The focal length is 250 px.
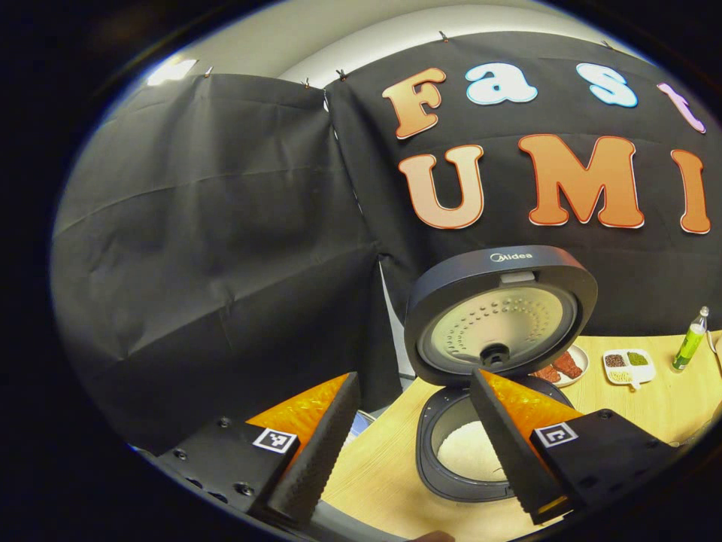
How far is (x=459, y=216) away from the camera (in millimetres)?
720

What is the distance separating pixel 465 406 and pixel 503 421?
32.7 centimetres

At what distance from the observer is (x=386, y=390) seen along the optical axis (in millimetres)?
1307

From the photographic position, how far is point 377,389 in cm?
123.8

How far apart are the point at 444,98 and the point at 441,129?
0.134 meters

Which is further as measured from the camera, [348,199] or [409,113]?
[348,199]

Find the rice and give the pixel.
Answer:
(470,452)

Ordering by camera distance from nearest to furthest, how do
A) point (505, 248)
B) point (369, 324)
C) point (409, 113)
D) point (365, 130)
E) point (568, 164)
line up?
point (505, 248) → point (568, 164) → point (409, 113) → point (365, 130) → point (369, 324)

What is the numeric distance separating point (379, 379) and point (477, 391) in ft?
4.144

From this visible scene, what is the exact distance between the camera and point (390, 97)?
0.707 metres

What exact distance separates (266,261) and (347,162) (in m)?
0.608

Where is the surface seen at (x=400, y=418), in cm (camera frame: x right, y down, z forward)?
(7.4, 39.2, 45.9)

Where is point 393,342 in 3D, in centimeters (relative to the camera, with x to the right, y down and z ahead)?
(17.2, 45.3, 127.2)

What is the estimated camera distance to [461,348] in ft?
0.932

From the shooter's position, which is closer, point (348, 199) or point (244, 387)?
point (244, 387)

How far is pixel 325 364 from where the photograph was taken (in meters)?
0.875

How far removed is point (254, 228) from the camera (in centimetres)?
67.5

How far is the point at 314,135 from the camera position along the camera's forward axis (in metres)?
0.865
